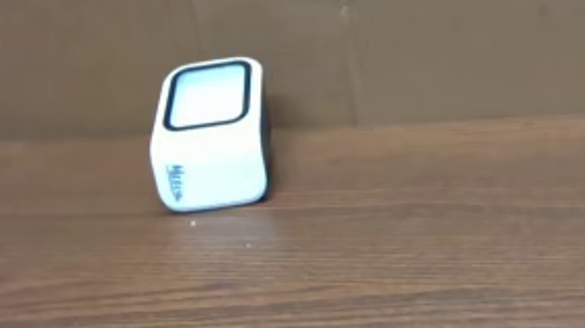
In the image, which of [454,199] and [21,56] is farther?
[21,56]

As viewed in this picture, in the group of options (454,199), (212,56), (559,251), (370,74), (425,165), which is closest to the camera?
(559,251)

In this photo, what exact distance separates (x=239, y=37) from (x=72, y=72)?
203 millimetres

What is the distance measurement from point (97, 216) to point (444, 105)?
0.324 meters

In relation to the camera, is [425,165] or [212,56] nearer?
[425,165]

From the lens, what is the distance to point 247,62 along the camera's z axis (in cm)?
58.3

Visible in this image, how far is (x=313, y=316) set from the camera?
40.0 centimetres

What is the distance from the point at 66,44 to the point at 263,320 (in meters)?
0.439

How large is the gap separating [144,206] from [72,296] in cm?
12.0

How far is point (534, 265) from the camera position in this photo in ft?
1.317

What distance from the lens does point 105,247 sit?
0.522 meters

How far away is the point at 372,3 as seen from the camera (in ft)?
1.936

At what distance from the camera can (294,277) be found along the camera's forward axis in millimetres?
438

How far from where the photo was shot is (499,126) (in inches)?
23.12

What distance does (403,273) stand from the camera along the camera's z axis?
42.1cm

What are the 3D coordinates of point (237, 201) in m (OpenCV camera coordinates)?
(-0.043, 0.030, 0.534)

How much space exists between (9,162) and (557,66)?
0.558 metres

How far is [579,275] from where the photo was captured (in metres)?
0.386

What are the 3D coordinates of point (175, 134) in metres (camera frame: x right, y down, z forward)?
(-0.091, -0.024, 0.532)

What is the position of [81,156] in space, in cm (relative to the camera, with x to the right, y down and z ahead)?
(-21.7, -0.8, 70.2)

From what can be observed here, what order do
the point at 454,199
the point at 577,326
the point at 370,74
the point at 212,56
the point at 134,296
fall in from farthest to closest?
1. the point at 212,56
2. the point at 370,74
3. the point at 454,199
4. the point at 134,296
5. the point at 577,326

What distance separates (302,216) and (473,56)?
0.218 meters

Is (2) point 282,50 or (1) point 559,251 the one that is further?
(2) point 282,50
